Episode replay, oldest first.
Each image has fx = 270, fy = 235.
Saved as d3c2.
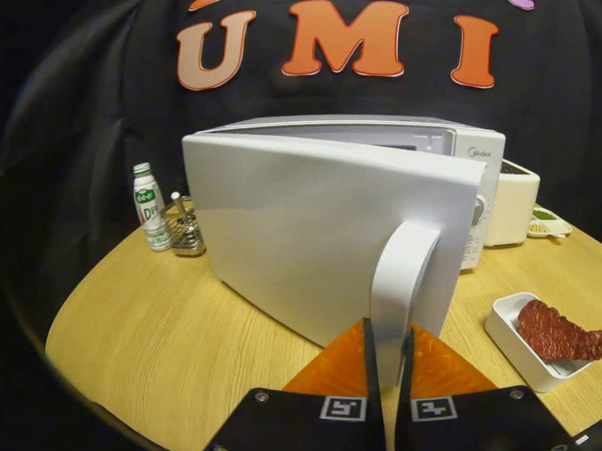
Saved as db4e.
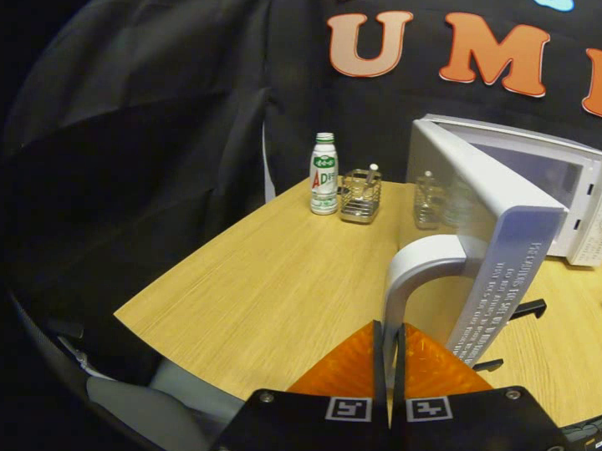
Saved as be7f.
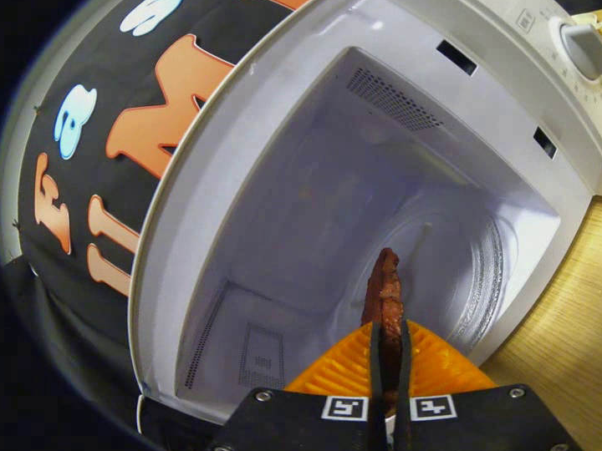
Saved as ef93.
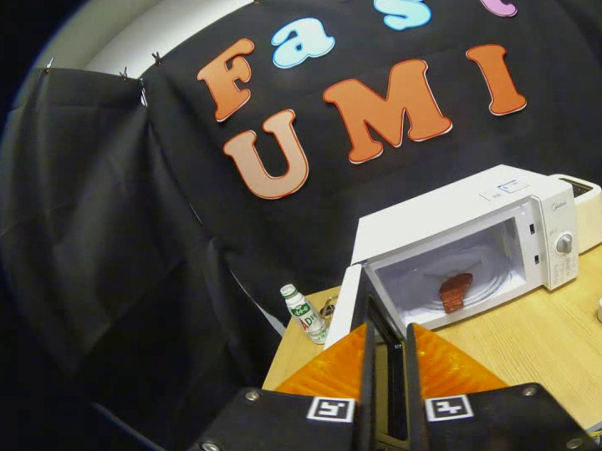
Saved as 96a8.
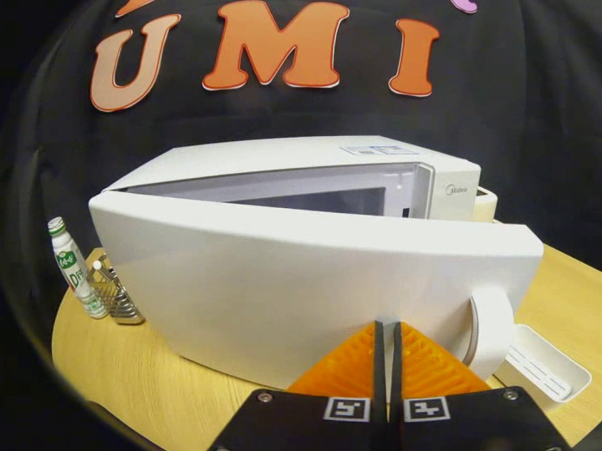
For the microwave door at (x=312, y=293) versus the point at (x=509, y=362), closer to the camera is the microwave door at (x=312, y=293).
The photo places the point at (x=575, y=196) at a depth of 59 cm.
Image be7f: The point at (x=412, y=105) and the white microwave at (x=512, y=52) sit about 6 cm from each other.
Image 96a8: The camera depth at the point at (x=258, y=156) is 29 cm.
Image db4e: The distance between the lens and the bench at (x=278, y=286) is 38 cm.
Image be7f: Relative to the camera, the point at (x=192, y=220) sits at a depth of 11 cm.
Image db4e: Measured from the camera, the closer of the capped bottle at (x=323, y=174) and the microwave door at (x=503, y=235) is the microwave door.
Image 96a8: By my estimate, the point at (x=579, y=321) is 23 cm from the camera.
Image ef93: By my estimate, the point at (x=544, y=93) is 53 cm from the camera.
